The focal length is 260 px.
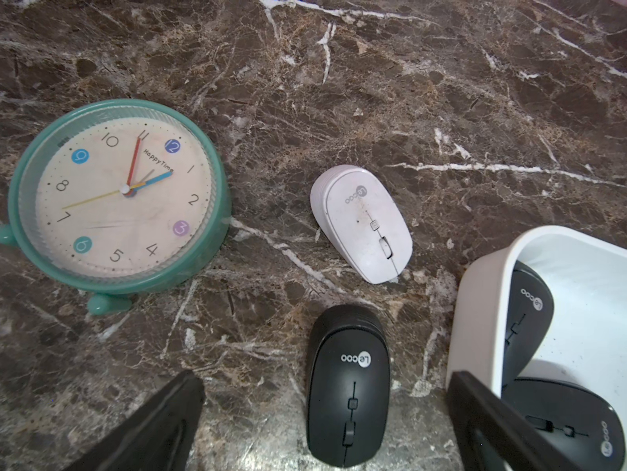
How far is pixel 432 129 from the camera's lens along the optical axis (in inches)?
10.29

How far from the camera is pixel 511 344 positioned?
0.627 ft

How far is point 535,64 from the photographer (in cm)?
30.1

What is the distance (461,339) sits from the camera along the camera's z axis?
0.631 ft

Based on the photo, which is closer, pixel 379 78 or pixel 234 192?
pixel 234 192

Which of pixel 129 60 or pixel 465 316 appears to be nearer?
pixel 465 316

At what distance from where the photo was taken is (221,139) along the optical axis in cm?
23.2

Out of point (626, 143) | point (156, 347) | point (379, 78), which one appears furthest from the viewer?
point (626, 143)

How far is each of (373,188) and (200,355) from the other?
17.2cm

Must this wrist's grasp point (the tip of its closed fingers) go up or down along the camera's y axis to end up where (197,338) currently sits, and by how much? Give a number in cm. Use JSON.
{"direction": "down", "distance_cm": 1.9}

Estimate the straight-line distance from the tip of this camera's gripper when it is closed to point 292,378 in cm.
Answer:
11.3

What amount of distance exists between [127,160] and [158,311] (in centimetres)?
10.1

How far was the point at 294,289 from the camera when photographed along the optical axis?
8.29 inches

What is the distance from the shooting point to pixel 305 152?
0.784 ft

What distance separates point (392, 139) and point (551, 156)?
0.18 m

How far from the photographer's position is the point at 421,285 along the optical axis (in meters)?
0.22

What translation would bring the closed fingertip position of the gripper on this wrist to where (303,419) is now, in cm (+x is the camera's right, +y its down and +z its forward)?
(-1.1, 7.4, 9.5)

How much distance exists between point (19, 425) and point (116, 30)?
11.51 inches

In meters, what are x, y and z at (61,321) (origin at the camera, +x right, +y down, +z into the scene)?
(-0.172, 0.055, 0.188)

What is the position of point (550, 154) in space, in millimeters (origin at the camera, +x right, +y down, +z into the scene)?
(257, -82, 273)

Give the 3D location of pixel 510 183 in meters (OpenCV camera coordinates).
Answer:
(0.201, -0.050, 0.258)

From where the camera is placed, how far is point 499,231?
244mm

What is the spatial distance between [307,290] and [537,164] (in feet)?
0.89

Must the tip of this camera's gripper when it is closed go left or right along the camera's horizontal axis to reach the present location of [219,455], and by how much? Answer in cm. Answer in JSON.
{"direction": "left", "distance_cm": 6.7}

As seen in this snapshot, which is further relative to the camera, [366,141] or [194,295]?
[366,141]

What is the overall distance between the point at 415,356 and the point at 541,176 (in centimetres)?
22.4

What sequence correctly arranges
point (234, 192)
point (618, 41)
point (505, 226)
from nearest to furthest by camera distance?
point (234, 192) < point (505, 226) < point (618, 41)
